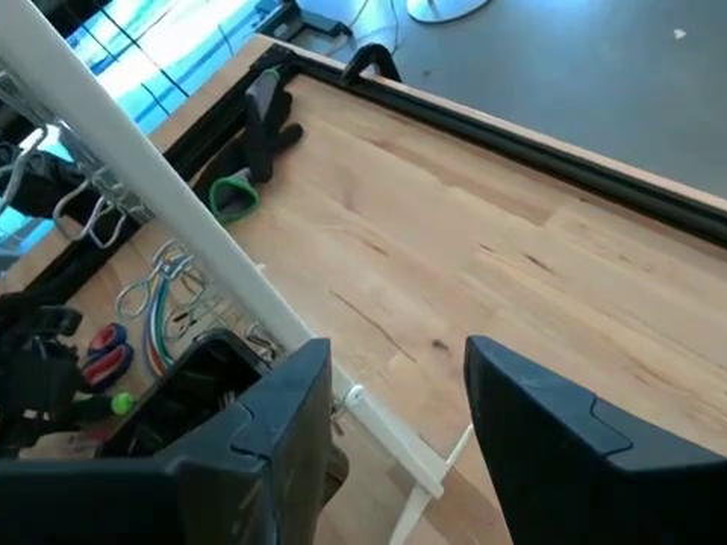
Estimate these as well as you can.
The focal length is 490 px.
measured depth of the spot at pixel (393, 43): 2097 millimetres.
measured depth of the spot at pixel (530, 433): 74 millimetres.
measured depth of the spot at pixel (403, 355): 456 millimetres.
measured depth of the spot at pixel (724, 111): 1383 millimetres.
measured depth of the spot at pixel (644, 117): 1466 millimetres.
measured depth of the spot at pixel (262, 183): 656 millimetres.
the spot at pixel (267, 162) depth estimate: 636 millimetres.
